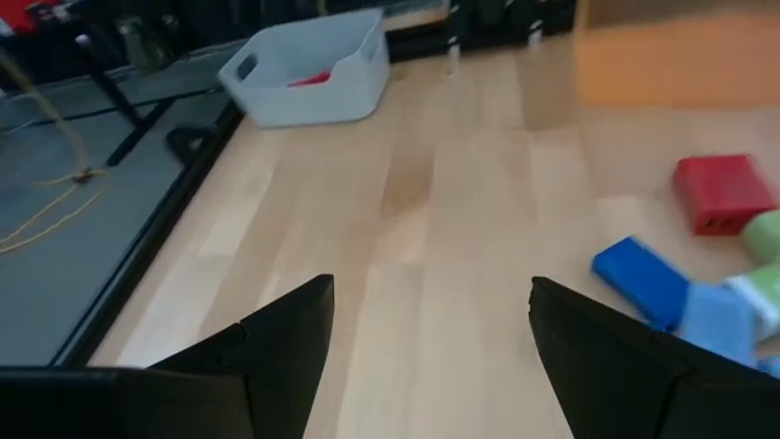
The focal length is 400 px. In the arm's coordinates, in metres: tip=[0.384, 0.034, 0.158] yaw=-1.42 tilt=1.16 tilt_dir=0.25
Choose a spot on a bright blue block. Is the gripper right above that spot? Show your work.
Bright blue block: pixel (635, 272)
Going straight down, the gripper lands: below the picture
Offset right in the picture ≈ 0.118 m
Offset up in the picture ≈ 0.098 m
Picture right, in the arm's axes = (cos(yaw), sin(yaw)) = (cos(-1.42), sin(-1.42)) = (0.150, -0.989)
Picture up, in the arm's axes = (-sin(yaw), cos(yaw)) = (0.989, 0.150)
Move = offset right × picture right + offset up × picture up = 0.118 × (0.150, -0.989) + 0.098 × (0.989, 0.150) = (0.115, -0.102) m
Goal = tip + move = (0.384, 0.034) + (0.115, -0.102) = (0.499, -0.068) m
Distance to move = √(0.115² + (-0.102)²) = 0.154 m
Lined up (within 0.02 m)? 0.154 ≥ 0.02, so no
